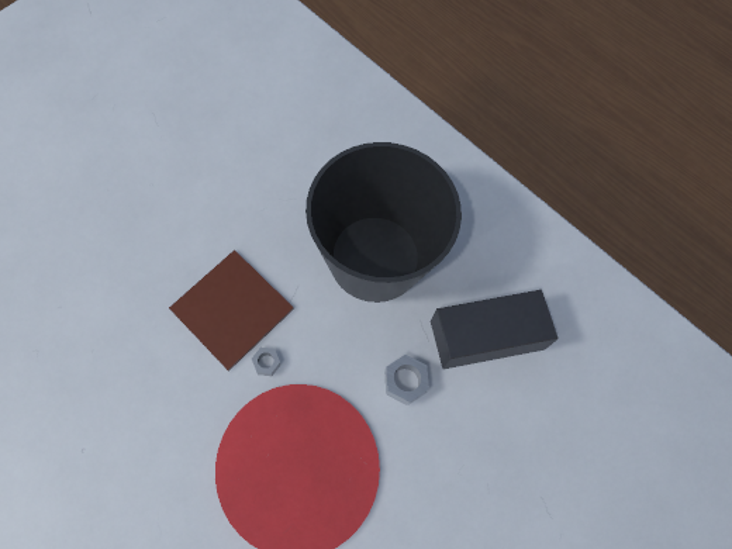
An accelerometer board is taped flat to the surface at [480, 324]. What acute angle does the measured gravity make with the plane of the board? 90 deg
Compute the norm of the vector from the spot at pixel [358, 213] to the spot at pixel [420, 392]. 5 inches
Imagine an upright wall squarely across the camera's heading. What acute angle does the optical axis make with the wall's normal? 70 deg
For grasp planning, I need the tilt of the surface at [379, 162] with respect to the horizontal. 80 deg
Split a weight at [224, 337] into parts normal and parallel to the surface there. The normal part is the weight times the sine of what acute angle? 90 deg
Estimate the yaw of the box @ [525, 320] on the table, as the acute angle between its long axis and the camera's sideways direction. 12 deg
